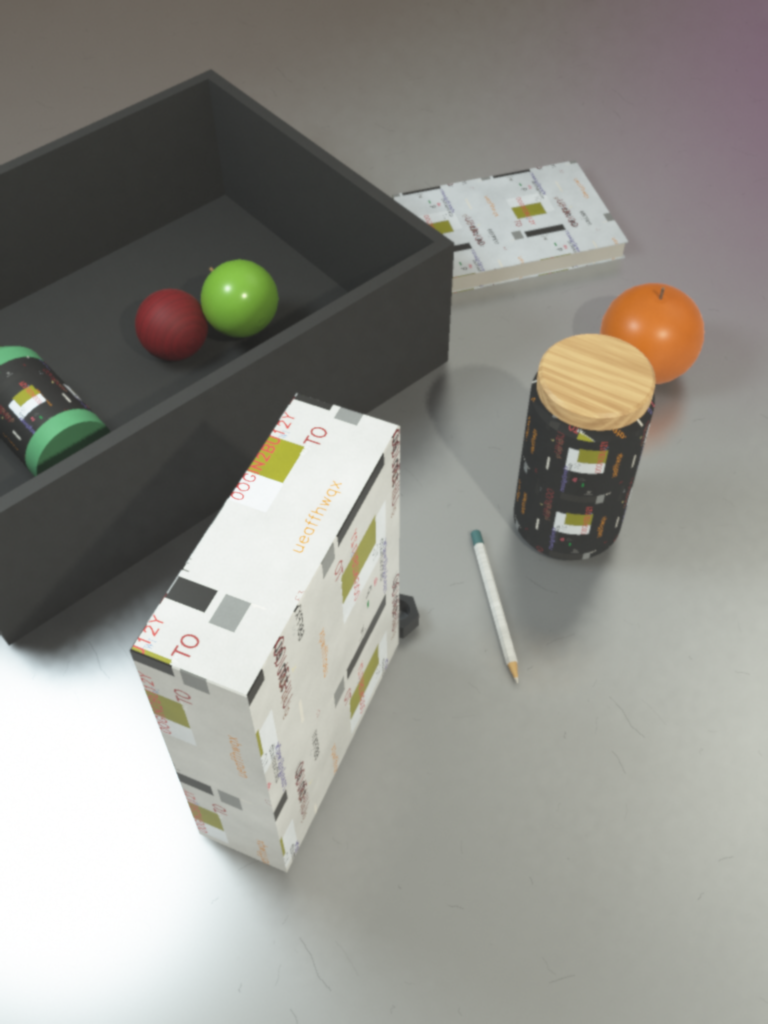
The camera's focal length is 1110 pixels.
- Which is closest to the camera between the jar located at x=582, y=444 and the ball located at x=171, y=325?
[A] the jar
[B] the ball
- [A]
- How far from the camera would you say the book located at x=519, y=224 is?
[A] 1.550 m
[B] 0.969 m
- [B]
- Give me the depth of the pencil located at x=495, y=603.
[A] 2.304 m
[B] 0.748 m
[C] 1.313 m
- [B]
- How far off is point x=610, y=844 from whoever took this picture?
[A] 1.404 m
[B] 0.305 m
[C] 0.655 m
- [C]
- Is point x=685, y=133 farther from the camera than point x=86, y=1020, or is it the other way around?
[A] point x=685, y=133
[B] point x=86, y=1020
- [A]
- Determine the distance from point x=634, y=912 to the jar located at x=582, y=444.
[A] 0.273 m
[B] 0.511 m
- [A]
